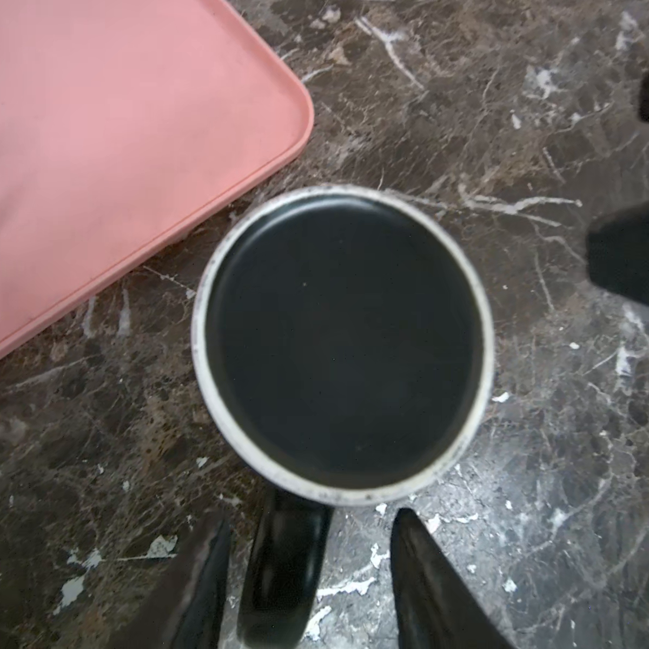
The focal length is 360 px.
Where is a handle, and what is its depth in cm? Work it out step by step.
Pixel: (285, 562)
Edges: (248, 564), (318, 581)
Size in the image = sqrt((318 - 248)**2 + (581 - 564)**2) = 72 px
Actual size ~ 1.9 cm
Depth = focal length * actual size / size in the image = 360 * 1.9 / 72 = 9.5 cm
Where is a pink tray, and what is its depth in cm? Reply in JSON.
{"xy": [98, 118], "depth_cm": 20.8}
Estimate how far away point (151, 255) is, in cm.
18.5
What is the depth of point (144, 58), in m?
0.223
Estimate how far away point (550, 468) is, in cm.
18.8
